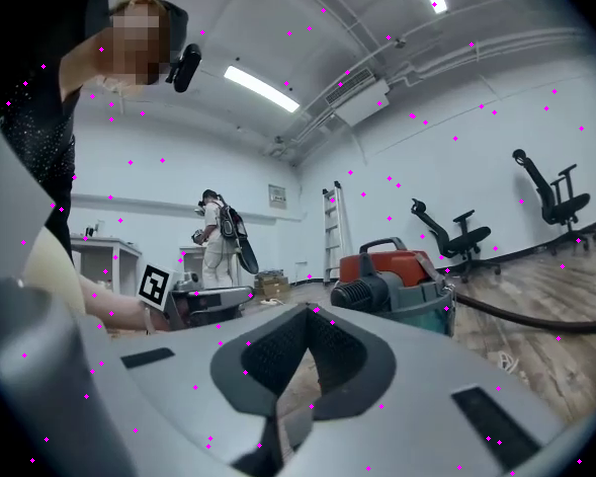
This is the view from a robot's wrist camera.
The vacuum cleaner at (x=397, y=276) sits 0.28 metres from the camera.
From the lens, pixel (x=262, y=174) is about 3.34 metres away.
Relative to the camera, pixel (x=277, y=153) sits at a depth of 3.50 metres.
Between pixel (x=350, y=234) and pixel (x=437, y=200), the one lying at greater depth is pixel (x=350, y=234).
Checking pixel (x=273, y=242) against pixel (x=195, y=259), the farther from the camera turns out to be pixel (x=273, y=242).
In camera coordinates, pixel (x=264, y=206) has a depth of 3.25 metres.
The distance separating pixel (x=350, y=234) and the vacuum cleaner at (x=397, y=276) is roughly 2.68 metres.
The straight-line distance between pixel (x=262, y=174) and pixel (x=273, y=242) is 1.59 metres.
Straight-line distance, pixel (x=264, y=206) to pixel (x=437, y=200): 3.16 metres.
